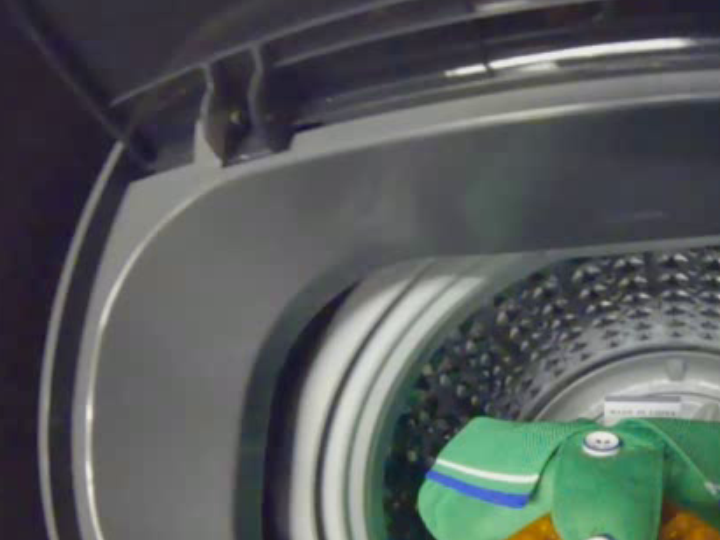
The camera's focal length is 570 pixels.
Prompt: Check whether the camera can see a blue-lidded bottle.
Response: no

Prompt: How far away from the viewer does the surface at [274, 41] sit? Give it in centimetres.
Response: 16.8 cm

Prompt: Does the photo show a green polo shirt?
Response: yes

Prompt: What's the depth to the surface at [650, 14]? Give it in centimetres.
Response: 12.2 cm

